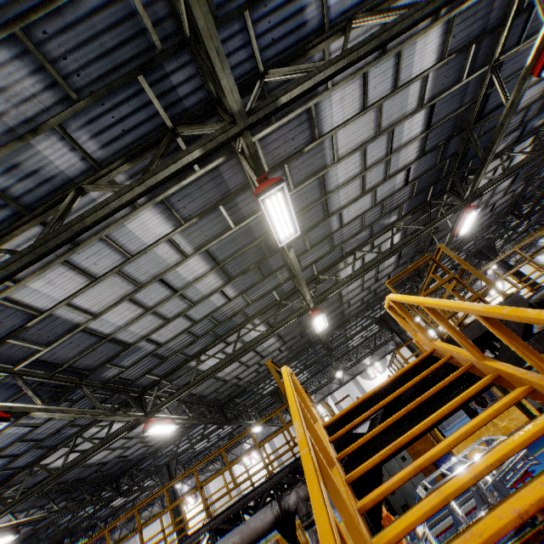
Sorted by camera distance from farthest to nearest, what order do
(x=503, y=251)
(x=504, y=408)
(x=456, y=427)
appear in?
(x=503, y=251) → (x=456, y=427) → (x=504, y=408)

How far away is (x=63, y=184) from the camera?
15.3ft

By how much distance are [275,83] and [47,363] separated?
882 cm

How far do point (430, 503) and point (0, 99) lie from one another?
6586 millimetres

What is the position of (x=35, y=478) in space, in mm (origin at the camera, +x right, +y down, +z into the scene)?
(-10192, 8875, 11711)

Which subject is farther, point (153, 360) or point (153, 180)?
point (153, 360)

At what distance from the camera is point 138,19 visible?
3730mm

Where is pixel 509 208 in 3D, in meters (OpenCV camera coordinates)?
(15.68, -4.18, 17.95)

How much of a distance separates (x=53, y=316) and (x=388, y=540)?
750 cm

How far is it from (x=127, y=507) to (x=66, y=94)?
32.7 meters

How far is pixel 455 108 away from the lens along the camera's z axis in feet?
27.2

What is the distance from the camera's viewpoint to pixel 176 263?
712 cm

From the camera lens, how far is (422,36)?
605 cm

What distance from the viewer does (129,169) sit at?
16.4ft

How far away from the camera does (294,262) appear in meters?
7.69

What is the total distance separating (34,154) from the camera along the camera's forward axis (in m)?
4.18

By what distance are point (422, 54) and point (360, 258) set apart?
751 cm

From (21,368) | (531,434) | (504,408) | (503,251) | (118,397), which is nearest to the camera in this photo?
(531,434)

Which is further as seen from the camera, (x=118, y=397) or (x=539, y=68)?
(x=118, y=397)

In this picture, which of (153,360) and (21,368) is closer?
(21,368)

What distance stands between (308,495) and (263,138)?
8.38 m

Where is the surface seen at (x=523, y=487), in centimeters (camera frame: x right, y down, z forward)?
(188, 161, 204)

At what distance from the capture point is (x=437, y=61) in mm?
6727
